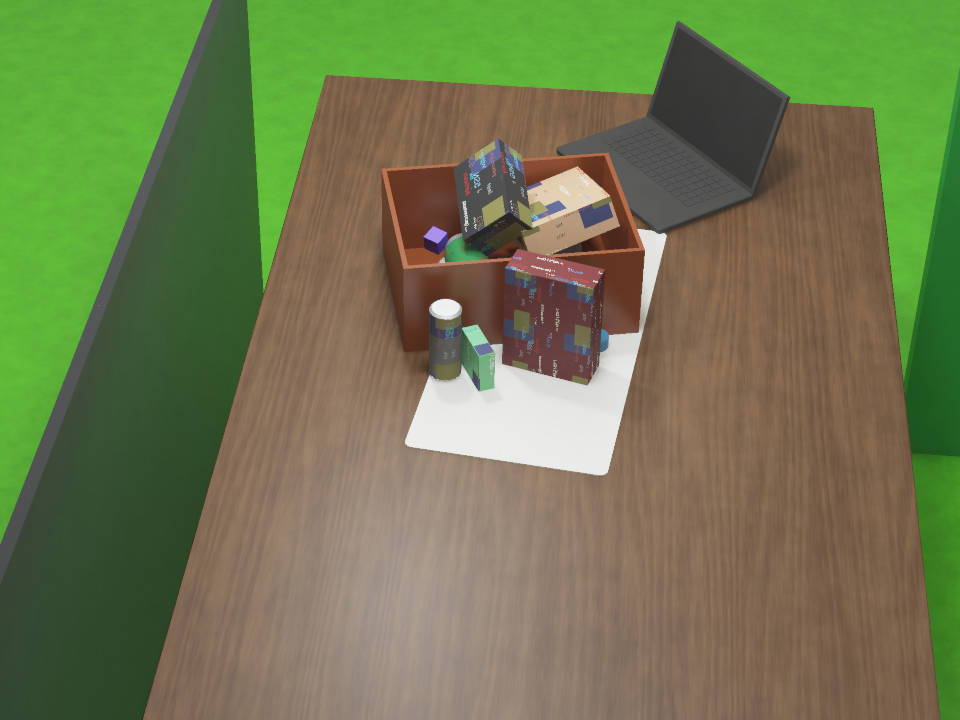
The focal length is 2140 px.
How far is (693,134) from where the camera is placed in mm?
4041

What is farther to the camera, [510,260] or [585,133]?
[585,133]

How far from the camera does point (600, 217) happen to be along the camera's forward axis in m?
3.56

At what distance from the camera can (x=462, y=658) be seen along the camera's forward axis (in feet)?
9.88

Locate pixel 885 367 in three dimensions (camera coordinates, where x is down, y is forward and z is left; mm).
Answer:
(12, 3553, -674)

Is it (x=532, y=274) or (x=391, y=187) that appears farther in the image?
(x=391, y=187)

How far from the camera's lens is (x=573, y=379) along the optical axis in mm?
3500

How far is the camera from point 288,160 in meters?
5.59

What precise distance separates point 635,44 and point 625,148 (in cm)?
212.6

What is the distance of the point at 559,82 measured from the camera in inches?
233.53

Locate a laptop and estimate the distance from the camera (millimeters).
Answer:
(693,136), 4042 millimeters

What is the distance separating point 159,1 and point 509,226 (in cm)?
301.8

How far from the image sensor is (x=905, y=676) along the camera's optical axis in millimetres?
2998

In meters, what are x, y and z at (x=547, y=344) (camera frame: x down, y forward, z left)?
(-0.025, 3.477, -0.110)

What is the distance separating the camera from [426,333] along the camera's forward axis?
3544mm

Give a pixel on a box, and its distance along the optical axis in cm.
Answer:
(478, 358), 344.0 cm

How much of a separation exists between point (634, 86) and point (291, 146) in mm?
985

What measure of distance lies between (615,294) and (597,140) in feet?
1.97

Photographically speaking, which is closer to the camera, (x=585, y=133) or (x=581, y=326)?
(x=581, y=326)
